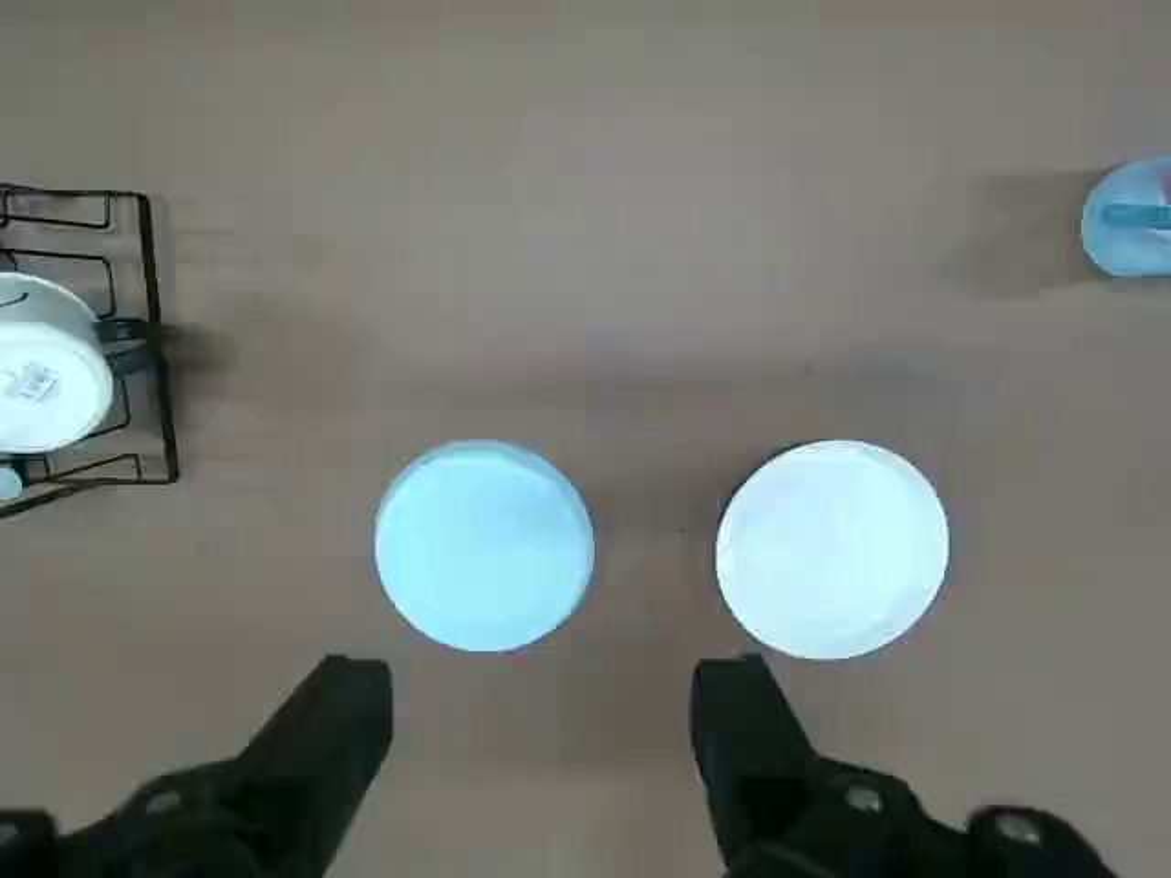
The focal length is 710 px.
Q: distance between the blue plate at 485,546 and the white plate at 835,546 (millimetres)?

280 millimetres

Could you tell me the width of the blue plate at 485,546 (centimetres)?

17.2 centimetres

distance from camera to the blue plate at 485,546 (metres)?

0.545 metres

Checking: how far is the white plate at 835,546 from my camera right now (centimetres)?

57.2 centimetres

